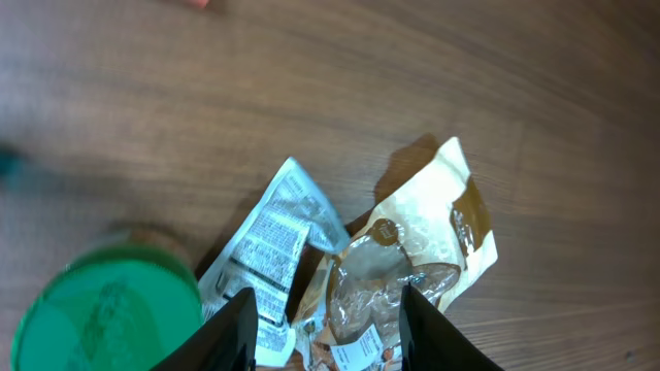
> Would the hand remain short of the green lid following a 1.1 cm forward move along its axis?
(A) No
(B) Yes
B
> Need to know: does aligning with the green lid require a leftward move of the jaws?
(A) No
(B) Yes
B
